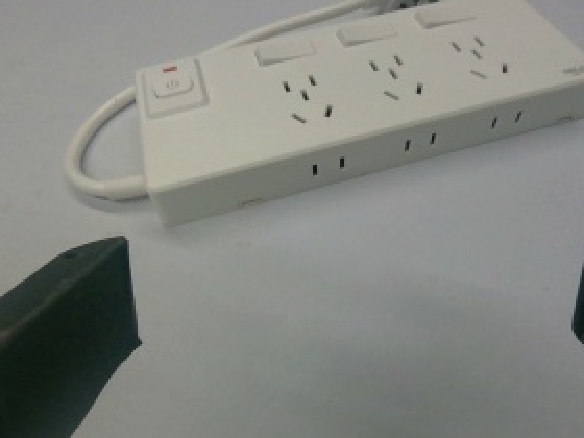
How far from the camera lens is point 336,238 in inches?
7.53

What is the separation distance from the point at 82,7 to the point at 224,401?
0.30 m

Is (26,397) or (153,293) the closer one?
(26,397)

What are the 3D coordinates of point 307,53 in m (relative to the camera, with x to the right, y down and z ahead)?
(0.008, -0.084, 0.229)

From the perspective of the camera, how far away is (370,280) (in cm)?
17.8

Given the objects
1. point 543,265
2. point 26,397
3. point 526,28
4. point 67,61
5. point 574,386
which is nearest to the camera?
point 26,397

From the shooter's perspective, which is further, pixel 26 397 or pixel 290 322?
pixel 290 322

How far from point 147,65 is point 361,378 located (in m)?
0.22

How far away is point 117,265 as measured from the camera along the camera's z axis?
0.278ft

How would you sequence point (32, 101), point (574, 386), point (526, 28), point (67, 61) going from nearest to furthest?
point (574, 386) → point (526, 28) → point (32, 101) → point (67, 61)

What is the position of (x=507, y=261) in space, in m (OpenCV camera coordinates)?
(0.087, 0.017, 0.178)

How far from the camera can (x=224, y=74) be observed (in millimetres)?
225

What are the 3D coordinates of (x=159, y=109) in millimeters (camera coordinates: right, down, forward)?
(-60, -50, 210)

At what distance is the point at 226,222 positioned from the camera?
0.20 m

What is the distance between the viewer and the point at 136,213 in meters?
0.21

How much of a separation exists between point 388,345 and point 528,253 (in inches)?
2.77

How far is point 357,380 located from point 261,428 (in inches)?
1.41

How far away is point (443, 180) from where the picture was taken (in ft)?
0.67

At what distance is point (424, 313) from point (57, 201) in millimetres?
174

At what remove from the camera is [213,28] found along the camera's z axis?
0.30 metres

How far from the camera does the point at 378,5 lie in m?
0.27

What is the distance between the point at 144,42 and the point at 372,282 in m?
0.22

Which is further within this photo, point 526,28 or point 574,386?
point 526,28
